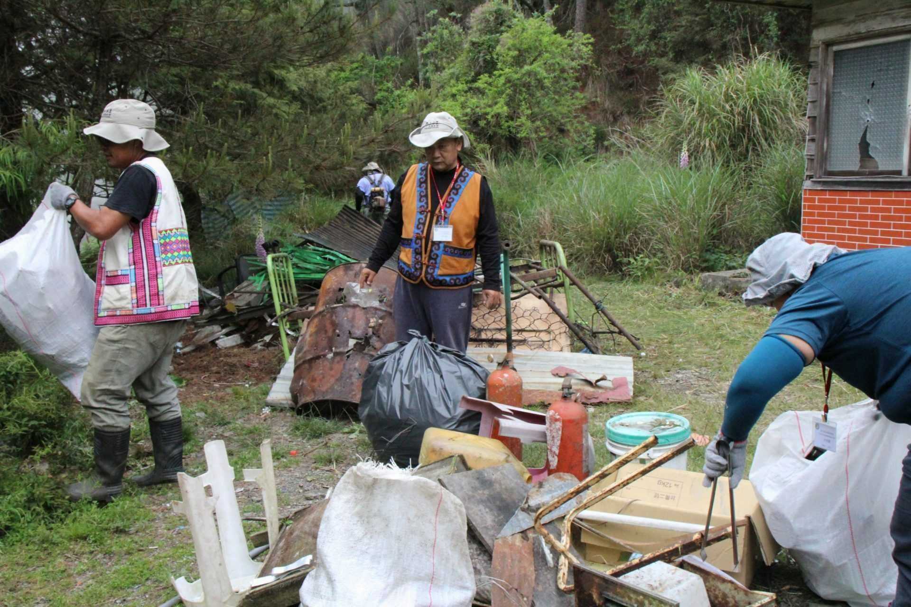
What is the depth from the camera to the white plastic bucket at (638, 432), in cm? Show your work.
Edges: (605, 423), (691, 435)
Actual size across the view ≈ 37.5 cm
Apparent size = √((691 − 605)² + (435 − 423)²) = 87 px
Focal length ≈ 780 px
Depth = focal length × actual size / apparent size = 780 × 37.5 / 87 = 336.2 cm
